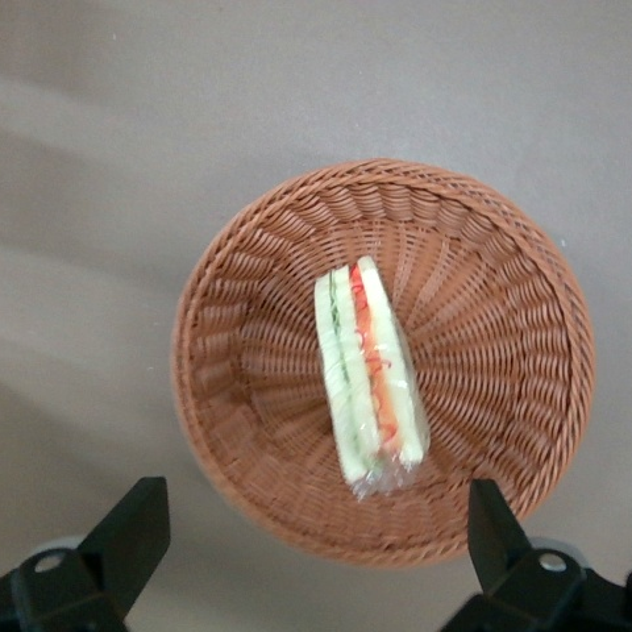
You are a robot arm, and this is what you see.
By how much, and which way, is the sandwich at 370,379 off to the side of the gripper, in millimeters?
19 right
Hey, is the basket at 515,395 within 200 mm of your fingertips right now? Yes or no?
No.
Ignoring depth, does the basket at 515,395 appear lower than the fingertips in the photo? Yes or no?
No.
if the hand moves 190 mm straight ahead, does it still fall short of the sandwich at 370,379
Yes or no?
No.
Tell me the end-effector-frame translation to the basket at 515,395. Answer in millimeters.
132 right, 41 down and 223 forward
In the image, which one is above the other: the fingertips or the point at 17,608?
The fingertips.
